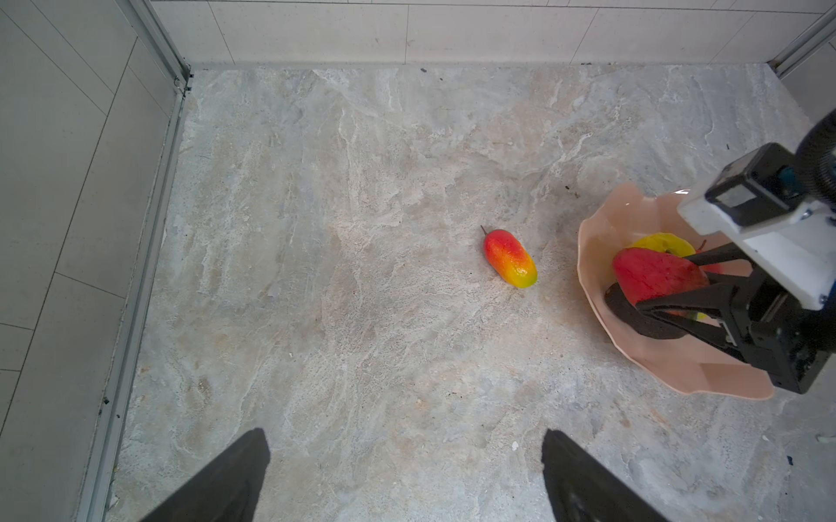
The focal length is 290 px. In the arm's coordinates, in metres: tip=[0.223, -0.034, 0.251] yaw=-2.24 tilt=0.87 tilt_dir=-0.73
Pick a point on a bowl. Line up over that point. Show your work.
Bowl: at (686, 363)
Where the gripper would land: (388, 415)
Gap right in the image: about 0.362 m
Gap up in the image: about 0.050 m
Image right, in the arm's axes = (cos(yaw), sin(yaw)) = (cos(-2.24), sin(-2.24)) = (-0.620, -0.784)
Image up, in the arm's axes = (-sin(yaw), cos(yaw)) = (0.784, -0.620)
Move = gap right * image right + gap up * image up = 0.362 * (-0.620, -0.784) + 0.050 * (0.784, -0.620) = (-0.185, -0.315) m
Goal = tip + move = (0.223, -0.034) + (-0.185, -0.315) = (0.038, -0.349) m
Distance to move = sqrt((-0.185)^2 + (-0.315)^2) = 0.365 m
Lined up before moving (within 0.02 m)? 0.365 >= 0.02, so no
